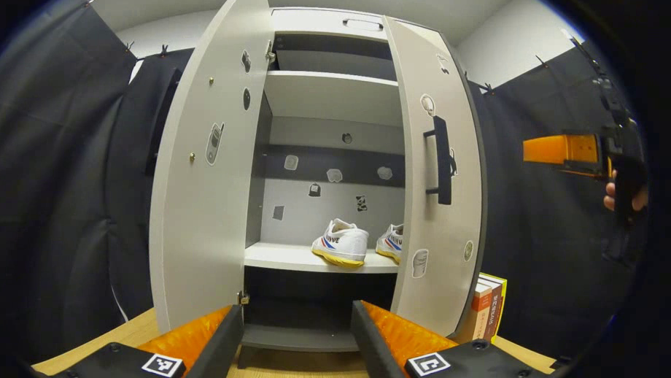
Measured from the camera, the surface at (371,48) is 55.1cm away.
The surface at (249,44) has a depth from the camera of 29.3cm.
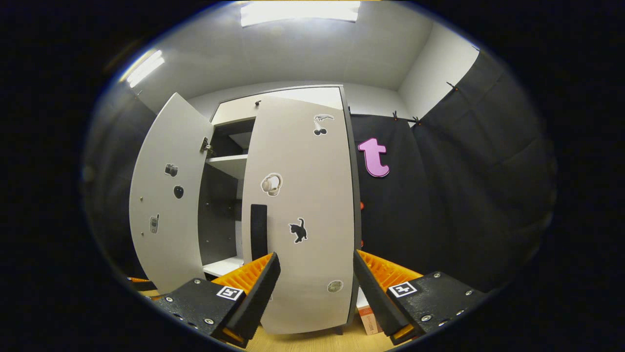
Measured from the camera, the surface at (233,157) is 46.4cm away.
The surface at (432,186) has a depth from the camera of 76.8cm.
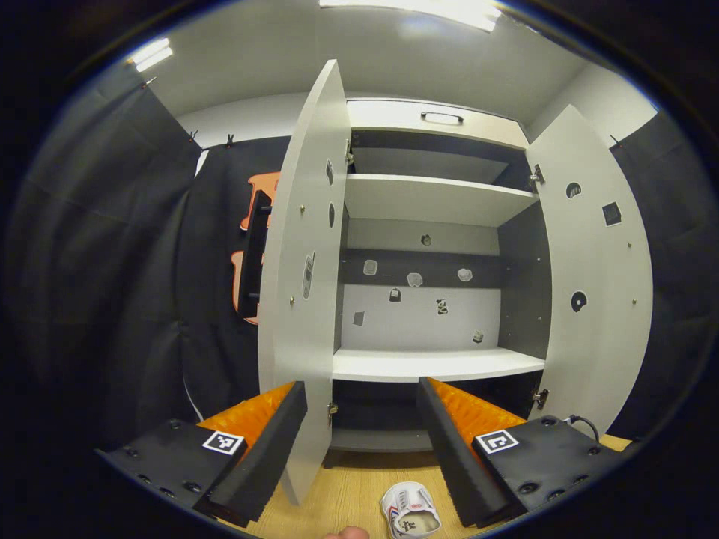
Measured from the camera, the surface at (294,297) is 21.1cm away.
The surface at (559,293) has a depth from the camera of 37.6cm.
